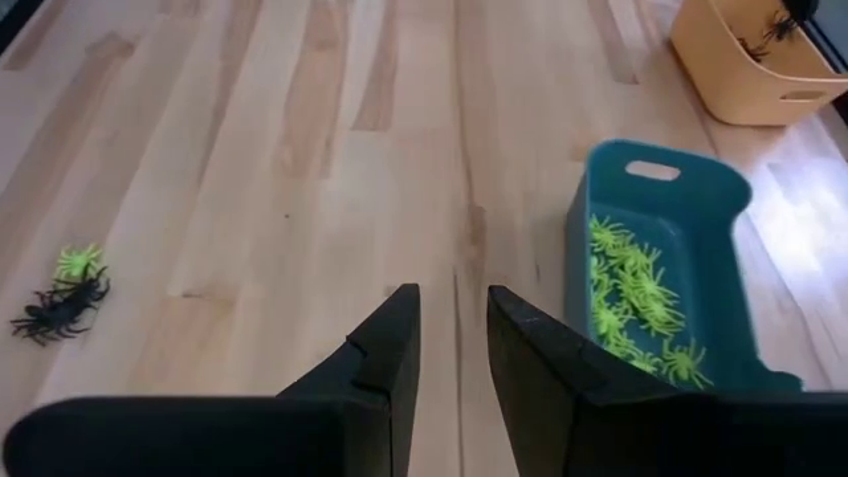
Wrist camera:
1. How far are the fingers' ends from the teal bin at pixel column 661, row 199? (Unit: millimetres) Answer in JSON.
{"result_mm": 243}
